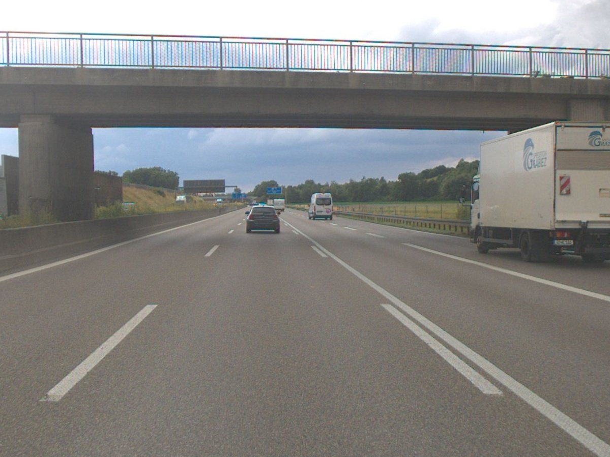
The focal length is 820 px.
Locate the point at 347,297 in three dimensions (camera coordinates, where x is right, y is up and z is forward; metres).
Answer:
(0.69, -1.06, 13.50)

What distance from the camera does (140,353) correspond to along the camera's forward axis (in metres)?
8.48

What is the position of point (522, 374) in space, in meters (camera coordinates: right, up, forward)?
(1.96, -1.25, 7.48)

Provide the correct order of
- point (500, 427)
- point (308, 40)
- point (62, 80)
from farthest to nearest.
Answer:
1. point (308, 40)
2. point (62, 80)
3. point (500, 427)

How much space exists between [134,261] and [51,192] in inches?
218

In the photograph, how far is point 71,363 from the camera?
7.82m

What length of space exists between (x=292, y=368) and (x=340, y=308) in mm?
4362

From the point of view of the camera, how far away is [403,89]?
31.6 metres

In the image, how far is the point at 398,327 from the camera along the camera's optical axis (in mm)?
10177

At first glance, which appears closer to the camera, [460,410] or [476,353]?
[460,410]

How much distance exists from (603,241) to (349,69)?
45.7 feet

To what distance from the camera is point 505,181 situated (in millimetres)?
23906

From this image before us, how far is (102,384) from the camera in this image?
6.94m

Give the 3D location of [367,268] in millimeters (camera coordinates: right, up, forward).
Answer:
(1482, -904, 19625)

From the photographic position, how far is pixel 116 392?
671cm

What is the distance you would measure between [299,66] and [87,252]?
10.7 m

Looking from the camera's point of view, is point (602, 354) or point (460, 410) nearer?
point (460, 410)

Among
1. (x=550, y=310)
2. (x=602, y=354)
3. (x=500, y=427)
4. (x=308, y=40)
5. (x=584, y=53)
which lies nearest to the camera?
(x=500, y=427)

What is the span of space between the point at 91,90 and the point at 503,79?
52.3 ft

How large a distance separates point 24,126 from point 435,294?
26.9 meters

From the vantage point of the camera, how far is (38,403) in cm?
630

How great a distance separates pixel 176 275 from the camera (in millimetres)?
17666

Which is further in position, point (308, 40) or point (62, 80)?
point (308, 40)
